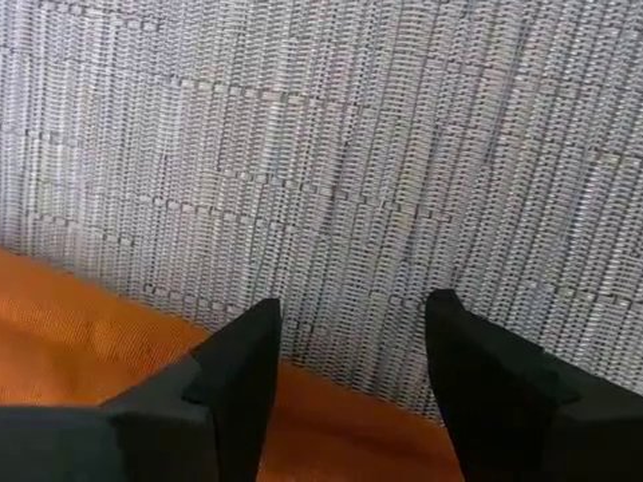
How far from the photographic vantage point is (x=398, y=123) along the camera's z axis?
0.097 m

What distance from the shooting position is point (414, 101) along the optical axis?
0.095 metres

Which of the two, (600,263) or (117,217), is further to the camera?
(117,217)

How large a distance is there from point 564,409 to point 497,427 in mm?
18

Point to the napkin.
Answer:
(2, 334)

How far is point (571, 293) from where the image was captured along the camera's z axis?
98 mm

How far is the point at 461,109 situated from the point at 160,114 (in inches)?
2.81

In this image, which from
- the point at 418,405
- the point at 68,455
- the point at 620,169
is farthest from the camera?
the point at 418,405

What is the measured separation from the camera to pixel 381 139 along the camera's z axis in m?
0.099

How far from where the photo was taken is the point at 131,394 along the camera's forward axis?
0.060 meters

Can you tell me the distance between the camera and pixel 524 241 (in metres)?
0.097

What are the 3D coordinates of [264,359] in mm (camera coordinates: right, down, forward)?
(-11, 23, 86)

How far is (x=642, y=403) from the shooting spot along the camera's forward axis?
0.193 feet

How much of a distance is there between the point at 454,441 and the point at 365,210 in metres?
0.053

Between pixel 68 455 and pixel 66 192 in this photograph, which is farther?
pixel 66 192

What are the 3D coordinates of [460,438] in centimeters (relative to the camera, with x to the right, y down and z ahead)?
(2.8, 3.9, 8.6)

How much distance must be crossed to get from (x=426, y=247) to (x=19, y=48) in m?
0.115

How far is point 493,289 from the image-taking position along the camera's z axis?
0.331ft
